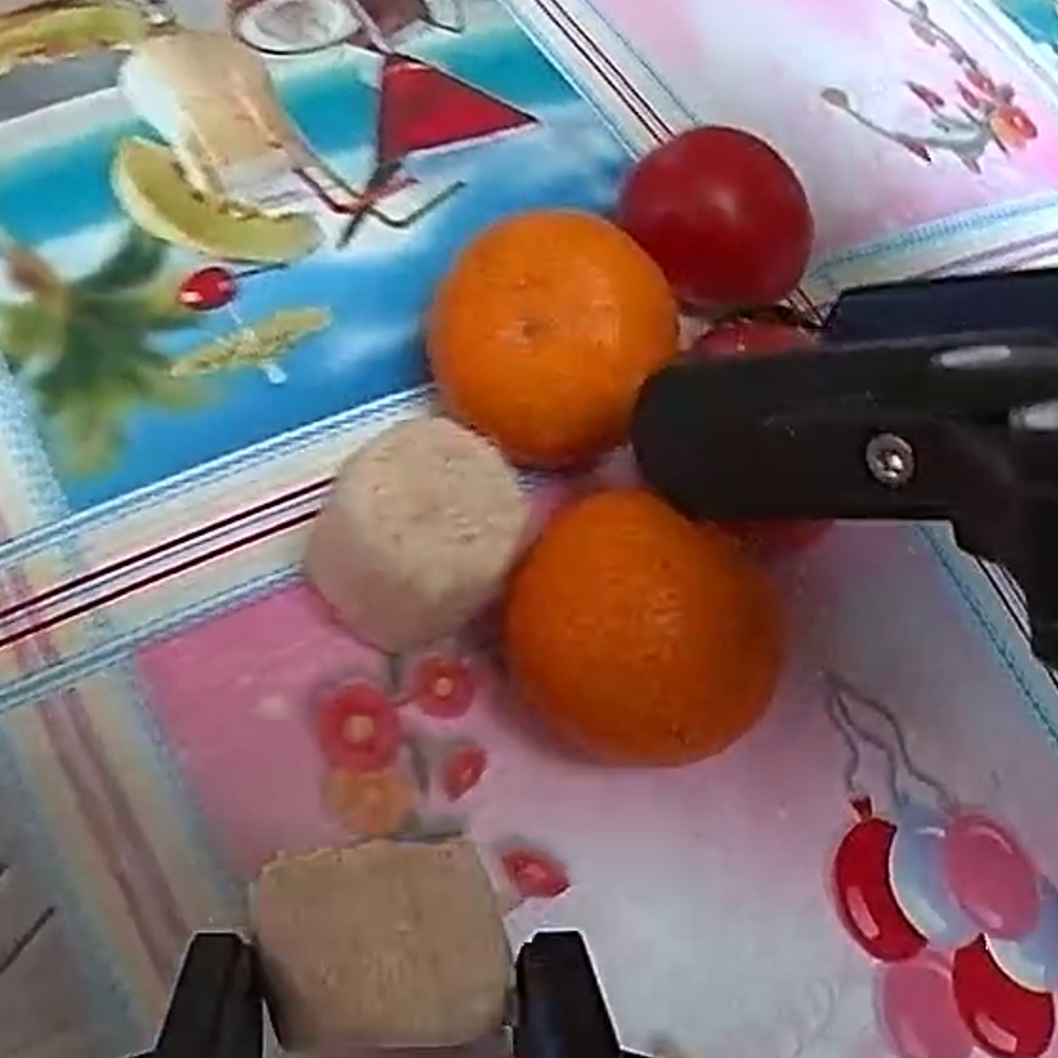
> Give me the width of the beige block, please. Report lengths in cm.
around 2.4 centimeters
> Edge to edge, how wide is the beige cylinder? Report lengths in cm.
around 2.3 centimeters
> I'd like to know the distance between the beige cylinder seen at column 424, row 555 and the beige block seen at column 377, row 922. Report lengths in cm.
around 4.4 centimeters
> Which lies at a shorter distance from the camera: the beige block or the beige cylinder?
the beige block
